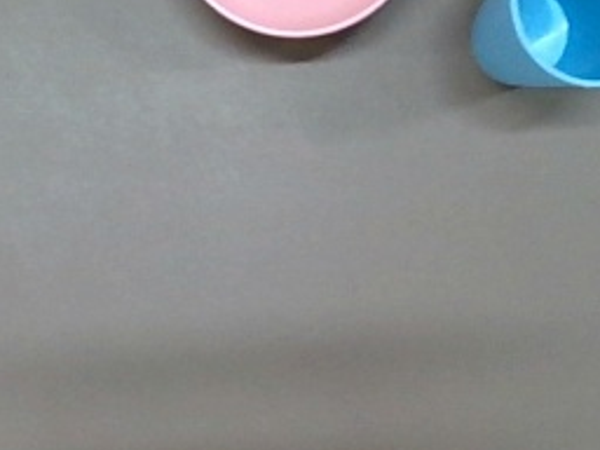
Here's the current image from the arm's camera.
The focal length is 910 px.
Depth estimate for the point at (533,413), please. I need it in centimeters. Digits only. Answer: 56.1
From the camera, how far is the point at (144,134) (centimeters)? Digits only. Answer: 52.9
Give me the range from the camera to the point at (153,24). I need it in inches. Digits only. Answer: 20.8
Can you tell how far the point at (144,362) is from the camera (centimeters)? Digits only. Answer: 53.1
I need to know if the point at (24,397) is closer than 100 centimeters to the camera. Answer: yes
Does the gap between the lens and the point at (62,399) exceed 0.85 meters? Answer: no
